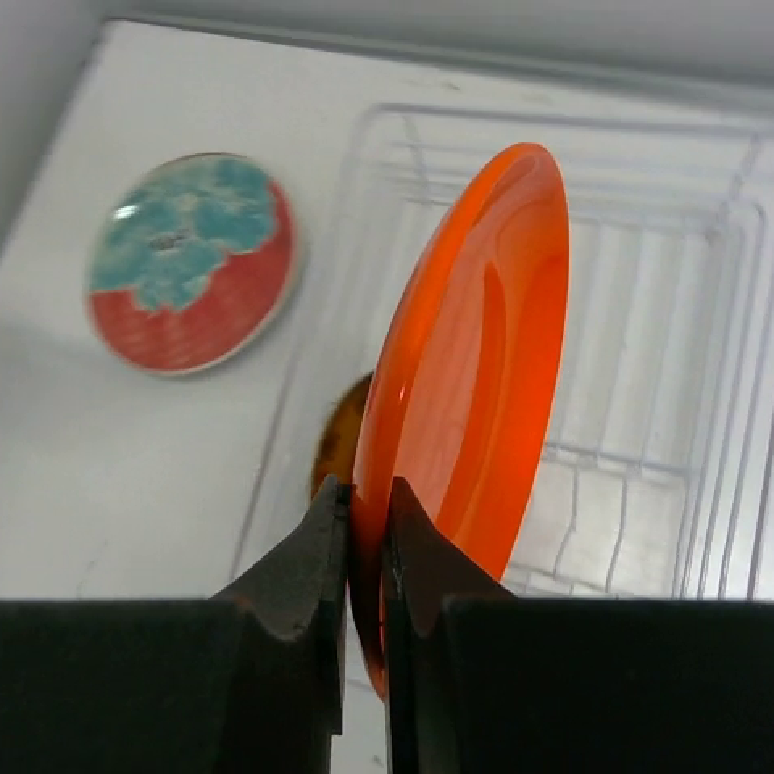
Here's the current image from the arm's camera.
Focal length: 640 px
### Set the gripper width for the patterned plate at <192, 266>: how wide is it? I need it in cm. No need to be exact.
21 cm

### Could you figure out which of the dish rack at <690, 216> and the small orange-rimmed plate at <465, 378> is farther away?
The dish rack

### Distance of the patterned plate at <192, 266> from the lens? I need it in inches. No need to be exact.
23 in

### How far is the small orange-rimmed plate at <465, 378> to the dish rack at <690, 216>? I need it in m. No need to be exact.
0.41 m

